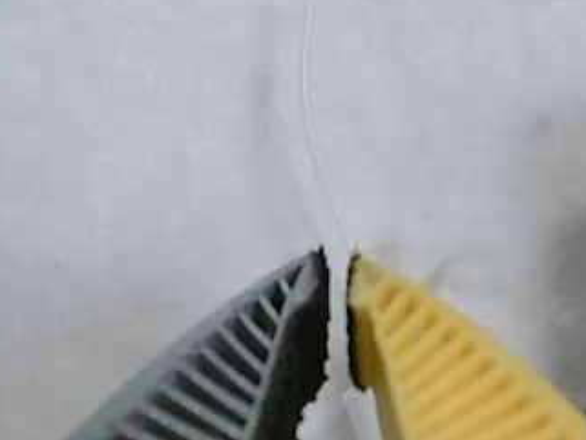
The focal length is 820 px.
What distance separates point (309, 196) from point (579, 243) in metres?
0.068

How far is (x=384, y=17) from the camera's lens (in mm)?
229

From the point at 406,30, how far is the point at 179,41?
0.064 metres

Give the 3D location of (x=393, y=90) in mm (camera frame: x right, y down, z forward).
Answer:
(27, -35, 220)

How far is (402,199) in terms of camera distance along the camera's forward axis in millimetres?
206

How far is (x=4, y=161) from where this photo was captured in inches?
8.95

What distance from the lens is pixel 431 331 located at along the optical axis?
114mm

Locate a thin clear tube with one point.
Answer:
(305, 77)

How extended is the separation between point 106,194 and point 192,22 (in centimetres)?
5.6

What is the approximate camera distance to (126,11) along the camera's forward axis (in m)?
0.242

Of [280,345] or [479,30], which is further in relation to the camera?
[479,30]

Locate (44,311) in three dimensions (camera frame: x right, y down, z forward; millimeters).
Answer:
(-59, 21, 208)

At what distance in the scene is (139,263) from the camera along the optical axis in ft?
0.688

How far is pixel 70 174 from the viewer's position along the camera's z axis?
0.731ft

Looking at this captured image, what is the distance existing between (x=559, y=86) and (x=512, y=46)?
0.018 metres

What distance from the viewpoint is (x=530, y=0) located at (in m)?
0.225

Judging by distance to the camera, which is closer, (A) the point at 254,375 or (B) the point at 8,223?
(A) the point at 254,375

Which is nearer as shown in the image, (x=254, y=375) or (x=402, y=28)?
(x=254, y=375)
